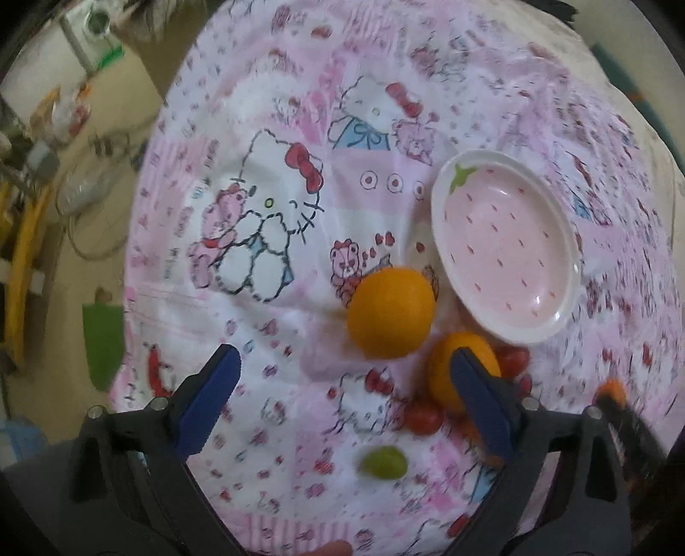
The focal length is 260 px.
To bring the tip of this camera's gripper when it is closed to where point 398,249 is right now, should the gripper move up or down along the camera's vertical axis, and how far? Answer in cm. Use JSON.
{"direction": "up", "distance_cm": 5.5}

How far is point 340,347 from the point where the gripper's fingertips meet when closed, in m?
0.055

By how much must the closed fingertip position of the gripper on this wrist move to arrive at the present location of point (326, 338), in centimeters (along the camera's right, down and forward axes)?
(-1.3, 1.0, 5.1)

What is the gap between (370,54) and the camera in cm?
26.7

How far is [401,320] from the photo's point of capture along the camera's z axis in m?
0.151

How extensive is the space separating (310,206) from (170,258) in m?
0.119

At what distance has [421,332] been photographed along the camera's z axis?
15.7cm

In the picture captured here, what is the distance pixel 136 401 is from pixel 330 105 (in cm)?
34.2

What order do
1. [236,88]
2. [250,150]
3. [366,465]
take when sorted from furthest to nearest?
[236,88] → [250,150] → [366,465]

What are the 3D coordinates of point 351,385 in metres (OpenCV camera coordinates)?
(0.005, 0.081, 0.180)

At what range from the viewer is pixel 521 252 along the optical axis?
23.3 centimetres

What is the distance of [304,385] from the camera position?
0.570 feet

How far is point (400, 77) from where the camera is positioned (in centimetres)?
26.0

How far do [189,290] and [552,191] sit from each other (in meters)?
0.377

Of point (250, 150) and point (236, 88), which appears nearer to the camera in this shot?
point (250, 150)

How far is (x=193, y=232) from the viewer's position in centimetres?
17.6

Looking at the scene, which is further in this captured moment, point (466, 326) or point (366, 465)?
point (466, 326)

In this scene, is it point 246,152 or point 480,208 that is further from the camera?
point 480,208

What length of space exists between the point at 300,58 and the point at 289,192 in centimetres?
19.8

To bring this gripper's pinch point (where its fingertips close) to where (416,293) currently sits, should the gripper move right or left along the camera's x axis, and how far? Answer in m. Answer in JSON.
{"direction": "right", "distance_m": 0.044}

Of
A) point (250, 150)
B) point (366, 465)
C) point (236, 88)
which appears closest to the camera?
point (366, 465)

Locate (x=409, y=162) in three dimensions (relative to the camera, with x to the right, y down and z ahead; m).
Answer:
(0.059, -0.102, 0.221)

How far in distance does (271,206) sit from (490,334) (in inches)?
8.29

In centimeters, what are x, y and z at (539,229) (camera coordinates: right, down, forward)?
(22.4, -5.1, 23.9)

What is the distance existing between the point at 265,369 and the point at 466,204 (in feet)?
0.754

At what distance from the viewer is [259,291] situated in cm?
16.8

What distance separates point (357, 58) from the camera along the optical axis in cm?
25.9
